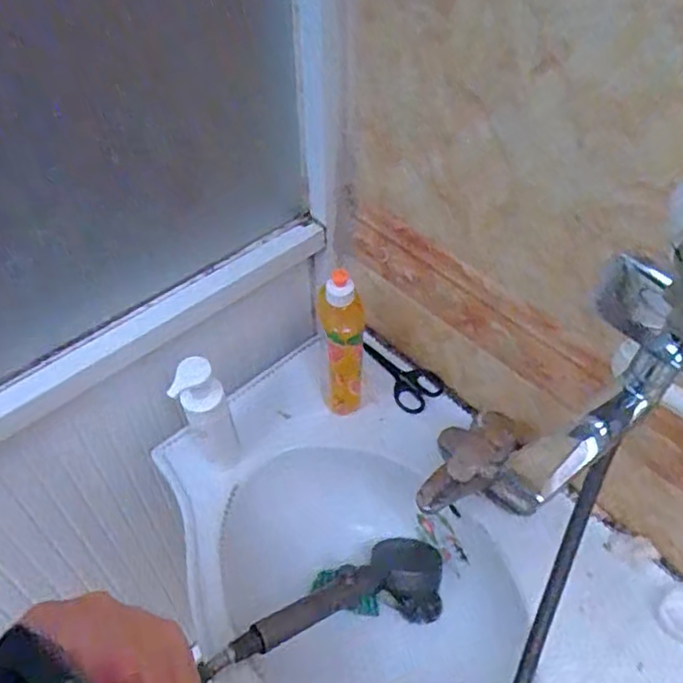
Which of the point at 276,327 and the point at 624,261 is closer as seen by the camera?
the point at 624,261

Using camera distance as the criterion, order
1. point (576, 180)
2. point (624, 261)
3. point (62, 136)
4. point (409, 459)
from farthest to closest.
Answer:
point (409, 459)
point (576, 180)
point (62, 136)
point (624, 261)

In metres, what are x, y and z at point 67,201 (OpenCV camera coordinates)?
(-0.225, -0.115, 0.526)

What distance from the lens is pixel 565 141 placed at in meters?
0.520

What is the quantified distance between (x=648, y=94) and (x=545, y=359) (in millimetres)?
283

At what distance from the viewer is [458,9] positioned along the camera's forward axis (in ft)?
1.685

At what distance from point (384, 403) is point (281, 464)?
145 mm

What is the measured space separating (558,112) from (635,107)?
68 mm

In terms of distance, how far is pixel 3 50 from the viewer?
0.304 metres

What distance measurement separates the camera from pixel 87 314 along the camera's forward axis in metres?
0.613

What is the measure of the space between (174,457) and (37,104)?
1.542 feet

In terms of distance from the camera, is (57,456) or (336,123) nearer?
(57,456)

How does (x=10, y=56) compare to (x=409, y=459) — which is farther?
(x=409, y=459)

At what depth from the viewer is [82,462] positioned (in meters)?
0.694

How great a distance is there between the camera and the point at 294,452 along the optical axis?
2.484 feet

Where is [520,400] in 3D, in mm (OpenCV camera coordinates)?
(198, 65, 706)

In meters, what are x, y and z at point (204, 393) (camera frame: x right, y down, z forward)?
(-0.135, 0.051, 0.631)

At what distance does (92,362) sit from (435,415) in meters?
0.390

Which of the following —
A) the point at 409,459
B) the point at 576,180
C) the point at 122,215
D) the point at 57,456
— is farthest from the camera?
the point at 409,459

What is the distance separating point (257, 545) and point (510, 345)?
35.8cm

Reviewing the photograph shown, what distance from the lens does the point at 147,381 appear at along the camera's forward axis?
2.273 feet

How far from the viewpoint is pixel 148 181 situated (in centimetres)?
61.0

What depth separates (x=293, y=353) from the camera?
2.677 feet
